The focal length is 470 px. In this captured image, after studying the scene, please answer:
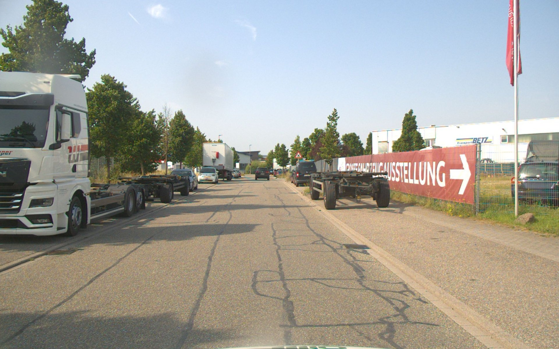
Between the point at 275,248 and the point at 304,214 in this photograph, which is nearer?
the point at 275,248

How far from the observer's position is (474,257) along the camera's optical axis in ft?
25.9

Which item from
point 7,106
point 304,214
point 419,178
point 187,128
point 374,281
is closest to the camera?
point 374,281

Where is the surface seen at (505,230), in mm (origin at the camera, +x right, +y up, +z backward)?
(5005, -1276, -10637)

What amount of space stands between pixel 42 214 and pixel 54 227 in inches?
14.6

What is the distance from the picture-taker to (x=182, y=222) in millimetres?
14344

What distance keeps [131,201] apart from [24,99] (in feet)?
21.3

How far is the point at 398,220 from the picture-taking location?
43.8ft

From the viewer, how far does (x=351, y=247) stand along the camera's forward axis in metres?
9.58

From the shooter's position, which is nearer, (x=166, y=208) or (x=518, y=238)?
(x=518, y=238)

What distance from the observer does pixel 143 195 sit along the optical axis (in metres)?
17.8

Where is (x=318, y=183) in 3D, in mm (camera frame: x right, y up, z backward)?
(1665, -549, -22663)

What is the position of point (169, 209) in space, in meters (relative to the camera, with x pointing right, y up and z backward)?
(-4.64, -1.47, -19.07)

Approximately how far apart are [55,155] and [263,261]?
5.41 metres

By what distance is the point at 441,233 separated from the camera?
1066cm

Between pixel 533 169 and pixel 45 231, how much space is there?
12237 mm

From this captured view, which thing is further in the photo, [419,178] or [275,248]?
[419,178]

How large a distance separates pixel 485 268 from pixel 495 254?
1.10 m

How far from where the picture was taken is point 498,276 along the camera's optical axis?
654 cm

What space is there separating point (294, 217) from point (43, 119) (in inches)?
311

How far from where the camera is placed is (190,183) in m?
27.8

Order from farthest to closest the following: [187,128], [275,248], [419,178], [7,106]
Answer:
[187,128] > [419,178] > [7,106] > [275,248]

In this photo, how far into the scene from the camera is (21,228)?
393 inches
